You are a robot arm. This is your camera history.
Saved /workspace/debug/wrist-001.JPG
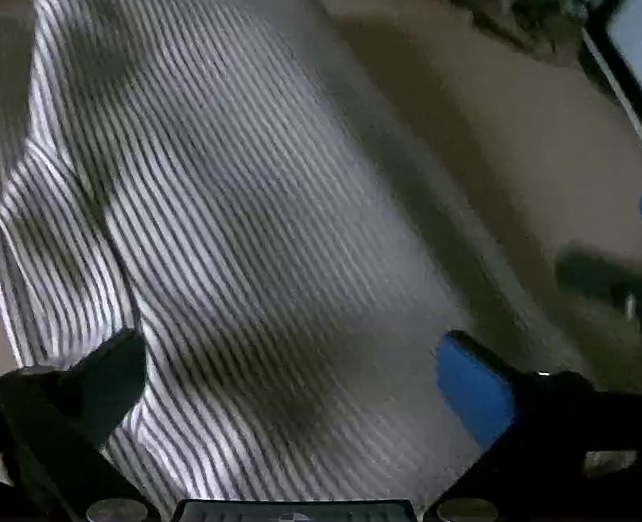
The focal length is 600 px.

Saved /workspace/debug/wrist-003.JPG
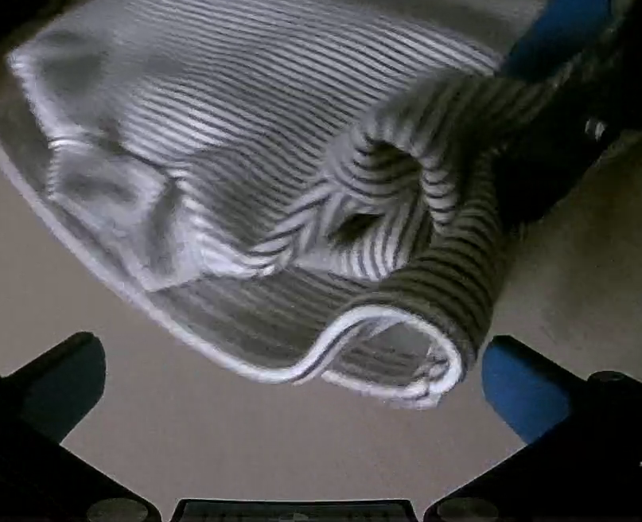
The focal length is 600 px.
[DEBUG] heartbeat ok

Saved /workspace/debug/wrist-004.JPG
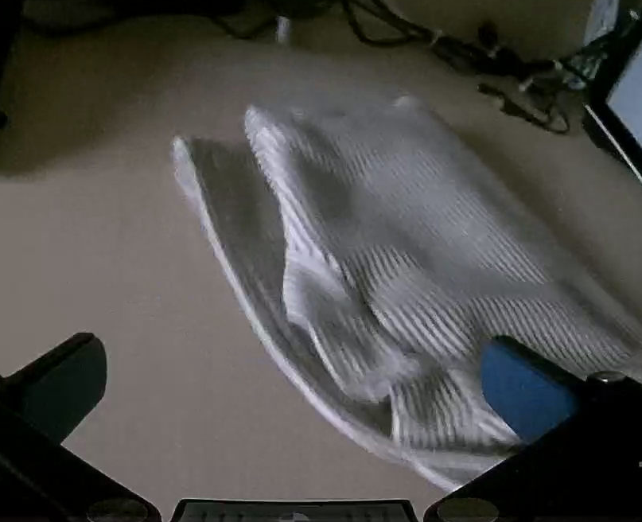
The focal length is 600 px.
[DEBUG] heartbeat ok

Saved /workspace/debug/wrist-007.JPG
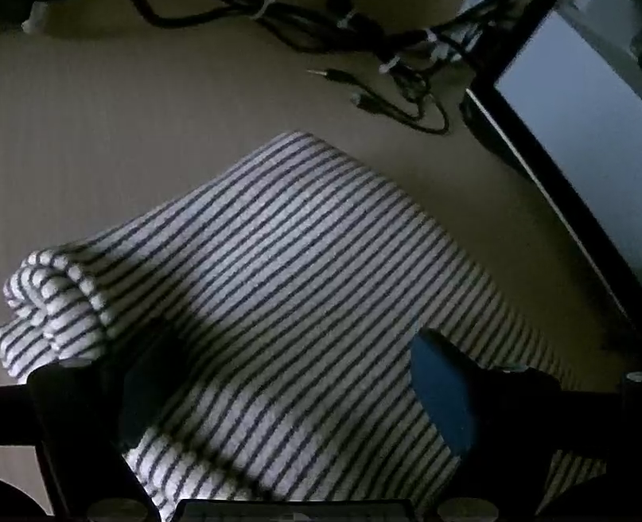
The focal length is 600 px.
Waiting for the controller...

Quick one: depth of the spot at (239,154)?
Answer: 30.0cm
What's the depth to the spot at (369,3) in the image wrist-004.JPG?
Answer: 51.3cm
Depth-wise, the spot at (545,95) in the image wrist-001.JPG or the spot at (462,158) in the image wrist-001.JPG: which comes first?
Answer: the spot at (462,158) in the image wrist-001.JPG
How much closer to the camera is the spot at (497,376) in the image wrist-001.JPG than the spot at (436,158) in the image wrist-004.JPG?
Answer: 24.4cm
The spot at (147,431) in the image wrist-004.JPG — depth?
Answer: 22.6cm
